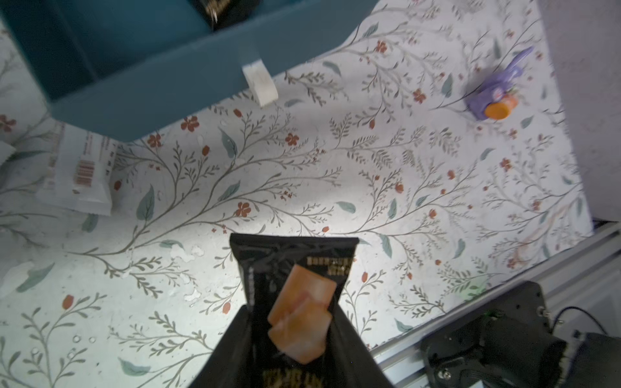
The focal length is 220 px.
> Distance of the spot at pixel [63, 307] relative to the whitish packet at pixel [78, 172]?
A straight line from the whitish packet at pixel [78, 172] to the spot at pixel [63, 307] would be 11 centimetres long.
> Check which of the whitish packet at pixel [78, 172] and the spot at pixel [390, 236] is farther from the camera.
Of the whitish packet at pixel [78, 172] and the spot at pixel [390, 236], the one sitting further away is the spot at pixel [390, 236].
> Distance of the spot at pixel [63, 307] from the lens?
Seen from the camera, the spot at pixel [63, 307] lies at a depth of 18 centimetres.
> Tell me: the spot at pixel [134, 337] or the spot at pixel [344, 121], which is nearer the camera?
Checking the spot at pixel [134, 337] against the spot at pixel [344, 121], the one with less depth is the spot at pixel [134, 337].
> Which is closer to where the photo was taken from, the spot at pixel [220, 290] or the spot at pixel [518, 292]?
Looking at the spot at pixel [220, 290] and the spot at pixel [518, 292], the camera sits closer to the spot at pixel [220, 290].
